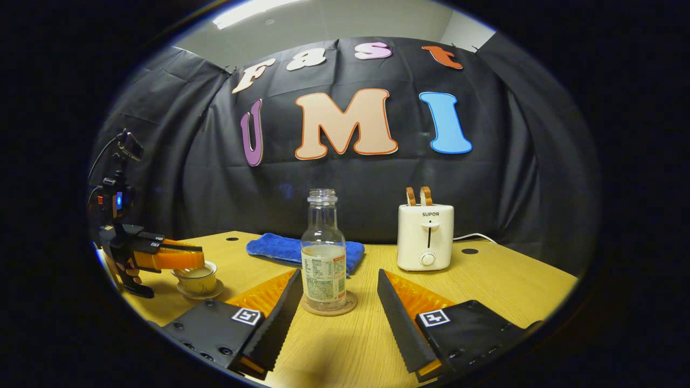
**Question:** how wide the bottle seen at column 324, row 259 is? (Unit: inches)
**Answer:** 2.3 inches

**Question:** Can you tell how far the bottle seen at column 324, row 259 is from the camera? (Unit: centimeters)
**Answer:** 20.4 centimeters

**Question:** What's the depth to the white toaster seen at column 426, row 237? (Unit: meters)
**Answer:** 0.327 meters

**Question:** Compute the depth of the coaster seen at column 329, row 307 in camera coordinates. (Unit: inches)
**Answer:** 8.3 inches

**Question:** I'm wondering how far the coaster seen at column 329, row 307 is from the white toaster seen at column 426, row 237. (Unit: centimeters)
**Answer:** 24.5 centimeters

